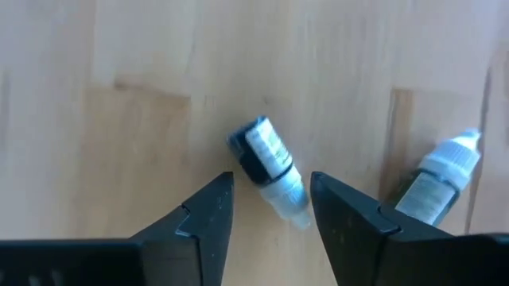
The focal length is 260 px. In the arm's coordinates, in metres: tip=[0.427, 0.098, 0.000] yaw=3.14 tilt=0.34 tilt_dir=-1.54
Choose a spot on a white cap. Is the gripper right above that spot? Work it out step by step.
White cap: pixel (451, 161)
Going straight down, the gripper lands at: (278, 186)
Error right in the image: about 0.069 m
Error up in the image: about 0.012 m
Image right, in the arm's axes = (cos(yaw), sin(yaw)) = (cos(3.14), sin(3.14)) = (-1.000, 0.002)
Image up, in the arm's axes = (-sin(yaw), cos(yaw)) = (-0.002, -1.000)
Move = error right * image right + error up * image up = 0.069 * (-1.000, 0.002) + 0.012 * (-0.002, -1.000) = (-0.069, -0.012) m
Goal = tip + move = (0.427, 0.098) + (-0.069, -0.012) = (0.358, 0.086) m
Distance to move = sqrt((-0.069)^2 + (-0.012)^2) = 0.070 m
Lined up (within 0.02 m)? 0.070 >= 0.02, so no
